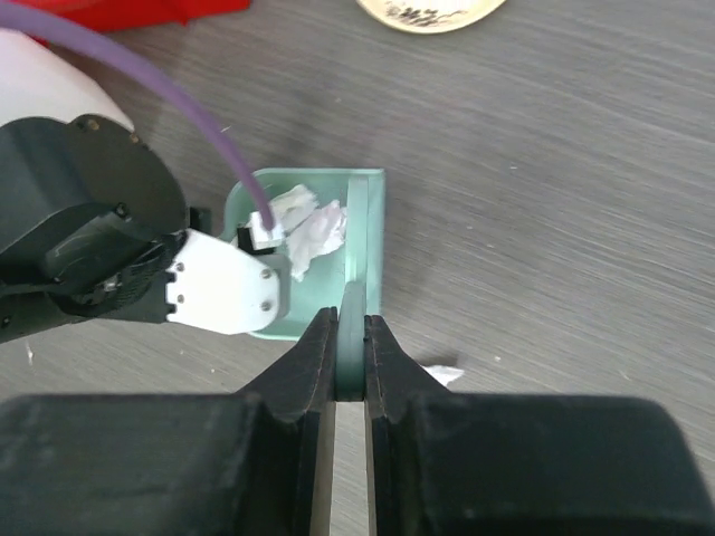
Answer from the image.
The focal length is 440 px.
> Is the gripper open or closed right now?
The gripper's fingers are closed on something thin between them.
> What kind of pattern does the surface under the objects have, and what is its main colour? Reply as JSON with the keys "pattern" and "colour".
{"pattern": "wood grain", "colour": "grey"}
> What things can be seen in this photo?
There is a black gripper, a pale green plastic item with crumpled white scraps in it, another white scrap, a cream-rimmed dish, a purple cable, a black and white robot part, and red and white objects at the upper left.
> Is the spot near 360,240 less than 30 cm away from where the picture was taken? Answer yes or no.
yes
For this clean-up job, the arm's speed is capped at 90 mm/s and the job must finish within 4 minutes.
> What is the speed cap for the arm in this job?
90 mm/s
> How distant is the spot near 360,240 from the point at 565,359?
27.9 cm
